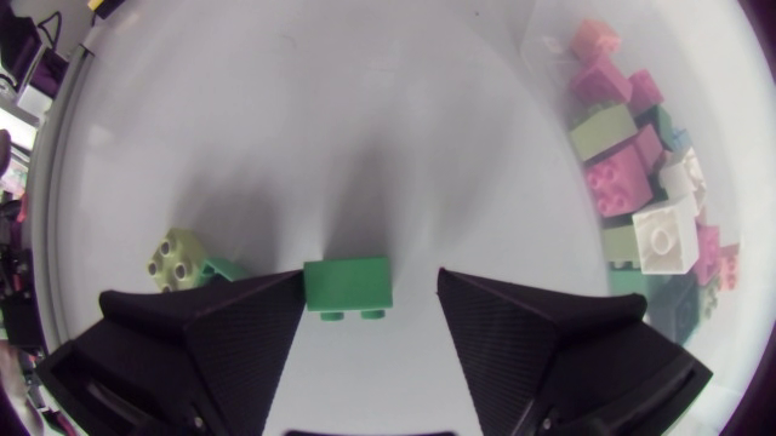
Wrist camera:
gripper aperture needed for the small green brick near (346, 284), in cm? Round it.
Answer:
Looks like 2 centimetres.
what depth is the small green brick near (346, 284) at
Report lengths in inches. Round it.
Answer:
Somewhere near 4 inches.
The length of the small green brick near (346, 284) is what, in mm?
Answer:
I make the small green brick near (346, 284) about 31 millimetres.
